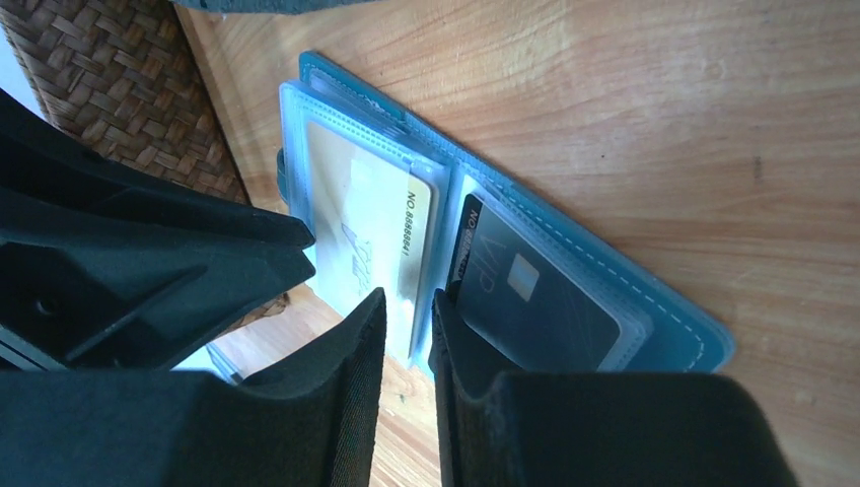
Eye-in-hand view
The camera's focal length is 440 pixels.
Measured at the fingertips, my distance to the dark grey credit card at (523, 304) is 4.7 centimetres.
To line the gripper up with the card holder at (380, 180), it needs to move 0.8 centimetres to the left.
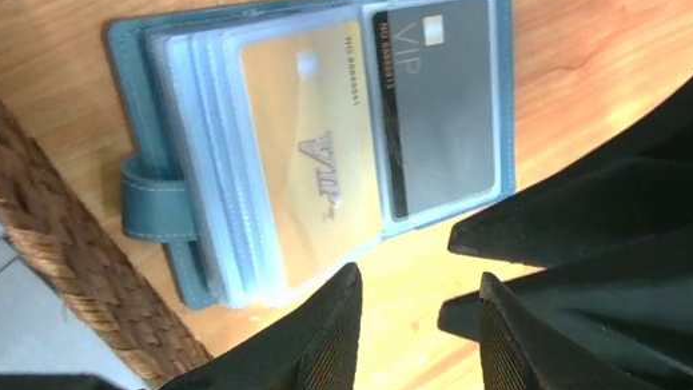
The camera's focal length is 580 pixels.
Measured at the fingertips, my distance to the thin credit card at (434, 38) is 11.7 centimetres.
